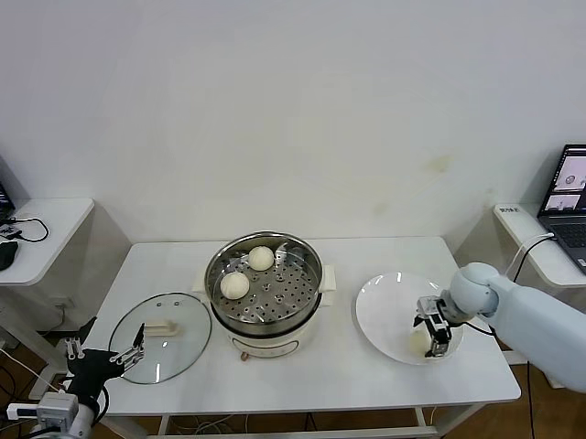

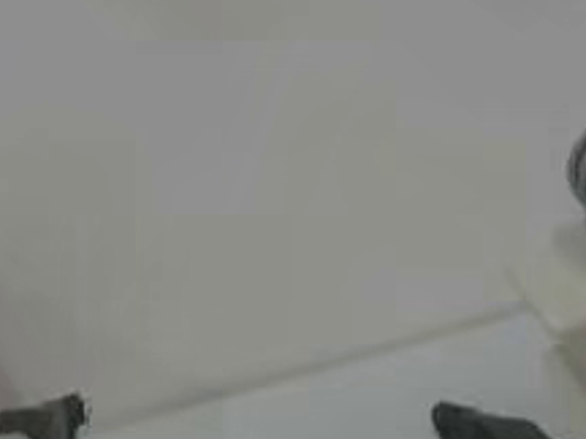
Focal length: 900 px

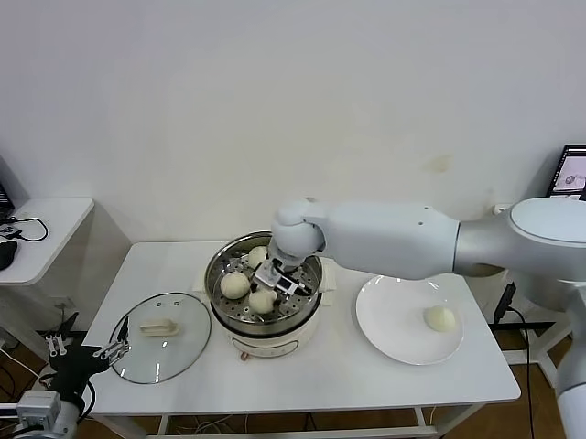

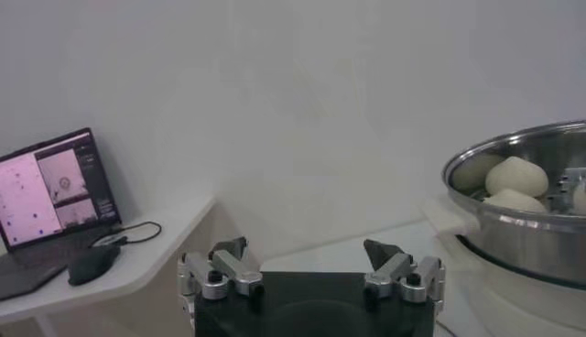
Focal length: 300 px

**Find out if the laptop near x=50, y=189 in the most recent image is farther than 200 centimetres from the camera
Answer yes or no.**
No

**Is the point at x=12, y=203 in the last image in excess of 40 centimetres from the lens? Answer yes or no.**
Yes

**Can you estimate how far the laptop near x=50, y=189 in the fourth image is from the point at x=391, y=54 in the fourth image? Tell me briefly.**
Somewhere around 90.5 centimetres.

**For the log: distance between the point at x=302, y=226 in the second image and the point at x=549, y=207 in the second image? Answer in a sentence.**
That's roughly 20.5 centimetres.

